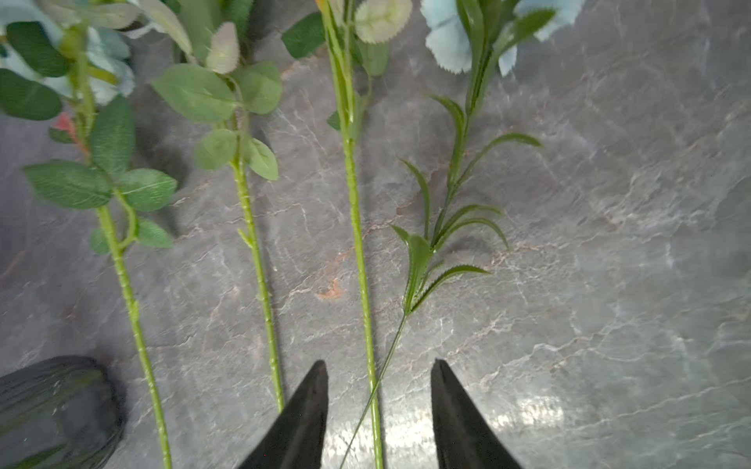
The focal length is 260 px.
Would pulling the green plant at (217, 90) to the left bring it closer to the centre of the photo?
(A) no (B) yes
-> A
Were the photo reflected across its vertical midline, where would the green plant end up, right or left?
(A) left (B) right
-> B
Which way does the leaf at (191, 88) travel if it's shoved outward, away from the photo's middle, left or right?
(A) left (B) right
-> A
